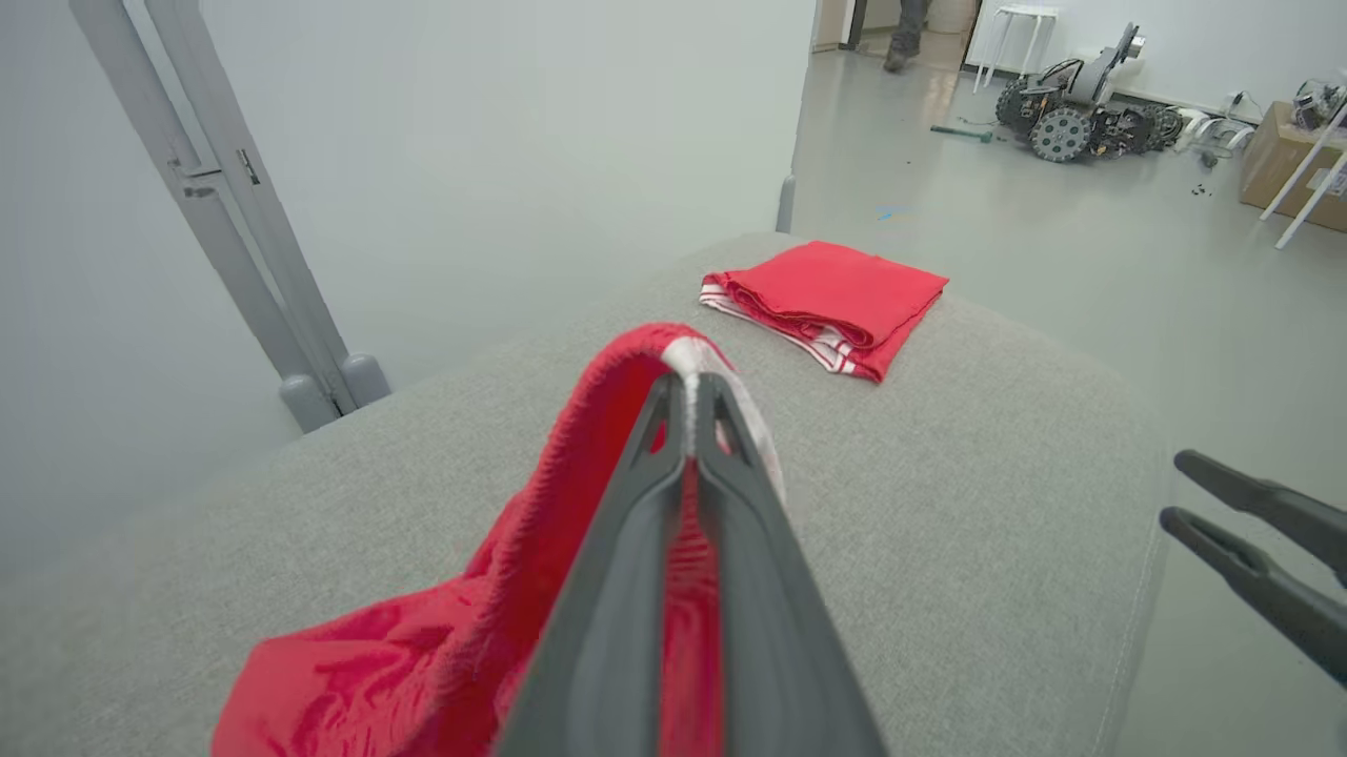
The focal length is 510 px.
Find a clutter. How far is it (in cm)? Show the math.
Location: (1049, 106)
Opposite edges: (1062, 62), (1109, 157)
Size in the image = √((1109 − 1062)² + (157 − 62)²) = 106 px
Actual size ≈ 43.6 cm
Depth = focal length × actual size / size in the image = 510 × 43.6 / 106 = 209.8 cm
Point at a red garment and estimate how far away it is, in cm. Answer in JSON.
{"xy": [844, 301], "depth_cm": 46.7}
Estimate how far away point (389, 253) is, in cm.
62.6
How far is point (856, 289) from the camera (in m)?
0.490
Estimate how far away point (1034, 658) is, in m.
0.276
